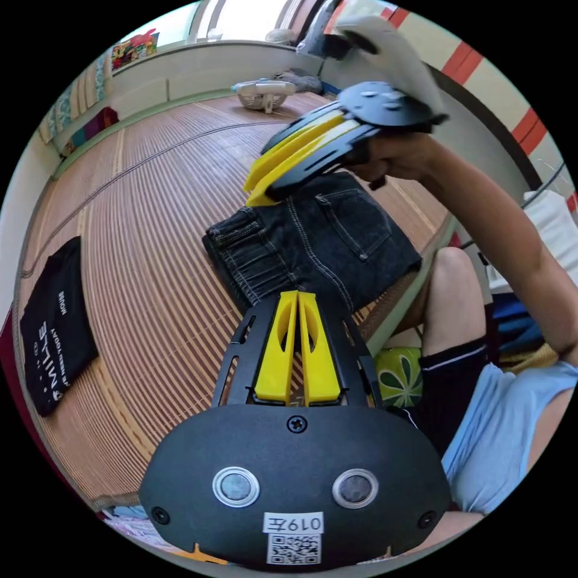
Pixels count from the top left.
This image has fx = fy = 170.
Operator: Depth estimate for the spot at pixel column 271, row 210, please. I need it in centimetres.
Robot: 27.2 centimetres
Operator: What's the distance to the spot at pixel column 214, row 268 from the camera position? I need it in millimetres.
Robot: 264 millimetres
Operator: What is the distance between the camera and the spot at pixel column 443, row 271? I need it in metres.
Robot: 0.434 metres
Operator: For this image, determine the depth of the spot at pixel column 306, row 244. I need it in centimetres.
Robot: 28.7 centimetres
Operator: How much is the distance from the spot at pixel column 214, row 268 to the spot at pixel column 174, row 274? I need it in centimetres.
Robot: 7.3 centimetres
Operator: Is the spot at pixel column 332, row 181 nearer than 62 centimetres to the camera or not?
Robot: yes
